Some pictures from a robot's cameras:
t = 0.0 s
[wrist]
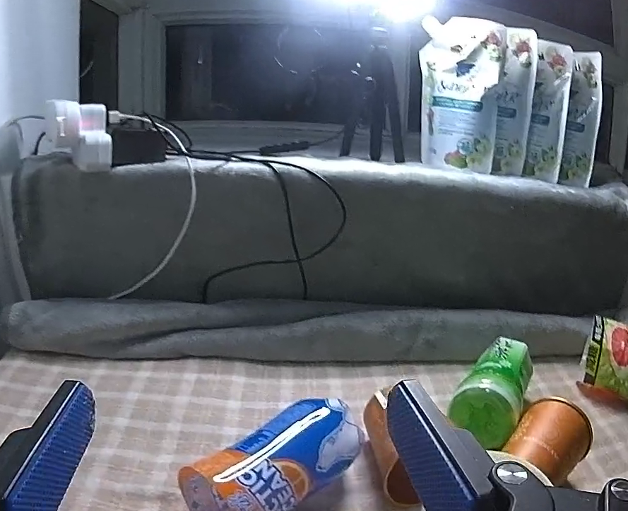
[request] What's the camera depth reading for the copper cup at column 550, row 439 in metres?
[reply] About 0.268 m
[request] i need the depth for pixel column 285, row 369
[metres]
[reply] About 0.440 m
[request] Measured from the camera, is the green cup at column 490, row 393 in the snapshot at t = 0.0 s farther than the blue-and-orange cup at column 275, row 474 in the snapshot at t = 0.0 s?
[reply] Yes
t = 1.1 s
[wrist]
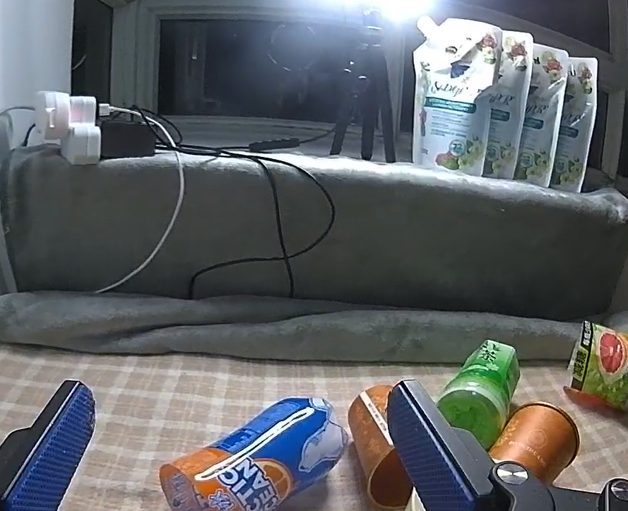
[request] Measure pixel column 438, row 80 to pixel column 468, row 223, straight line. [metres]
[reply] About 0.220 m
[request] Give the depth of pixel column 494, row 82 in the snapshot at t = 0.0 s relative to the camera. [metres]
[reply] About 0.530 m
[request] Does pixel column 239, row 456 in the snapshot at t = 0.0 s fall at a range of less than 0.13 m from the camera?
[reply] No
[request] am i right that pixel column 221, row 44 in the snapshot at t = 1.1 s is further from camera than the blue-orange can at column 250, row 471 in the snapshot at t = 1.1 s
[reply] Yes
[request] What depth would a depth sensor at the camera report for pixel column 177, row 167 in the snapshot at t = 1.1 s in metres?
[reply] About 0.422 m
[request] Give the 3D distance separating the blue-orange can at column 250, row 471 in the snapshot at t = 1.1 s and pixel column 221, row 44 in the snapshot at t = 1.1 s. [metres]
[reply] About 1.146 m
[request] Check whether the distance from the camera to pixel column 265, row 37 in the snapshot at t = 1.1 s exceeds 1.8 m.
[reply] No
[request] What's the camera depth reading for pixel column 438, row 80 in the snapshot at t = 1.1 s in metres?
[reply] About 0.557 m
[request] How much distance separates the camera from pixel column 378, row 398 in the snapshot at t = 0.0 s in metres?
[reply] About 0.331 m
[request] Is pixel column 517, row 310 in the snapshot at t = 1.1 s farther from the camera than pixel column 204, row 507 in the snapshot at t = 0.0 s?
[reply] Yes
